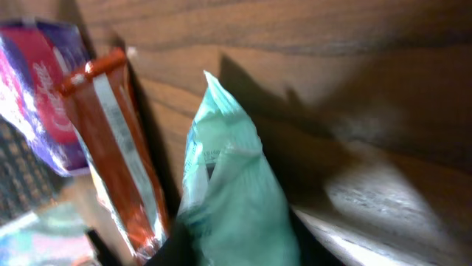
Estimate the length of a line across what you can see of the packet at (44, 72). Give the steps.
Physical span ≈ 11.4 cm
Endpoints: (44, 22), (44, 160)
Span in the image = 160 − 22 = 138 px
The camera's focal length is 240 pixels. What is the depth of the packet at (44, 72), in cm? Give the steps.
Distance from the camera = focal length × physical span ÷ span in the image = 240 × 11.4 ÷ 138 = 19.8 cm
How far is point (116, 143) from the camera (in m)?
0.152
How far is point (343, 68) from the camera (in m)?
0.068
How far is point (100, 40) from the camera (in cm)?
18.1
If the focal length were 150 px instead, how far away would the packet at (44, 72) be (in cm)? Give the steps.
Distance from the camera = focal length × physical span ÷ span in the image = 150 × 11.4 ÷ 138 = 12.4 cm
